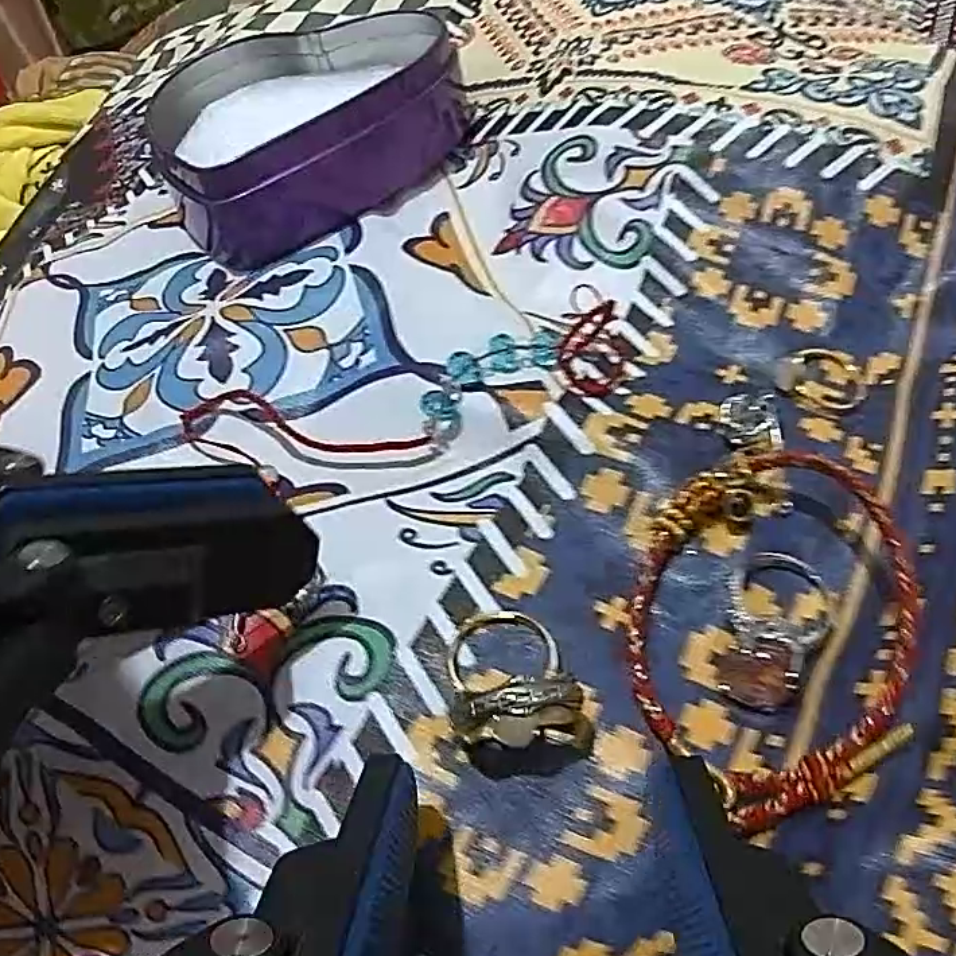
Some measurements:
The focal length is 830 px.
Quick check: width of the jewelry at [517, 712]? Give it in cm. Tell me briefly.
Answer: Roughly 2.2 centimetres.
Estimate the distance from the camera to the jewelry at [517, 712]. Give it in cm. Answer in a sentence.
Answer: I'd say 14.1 centimetres.
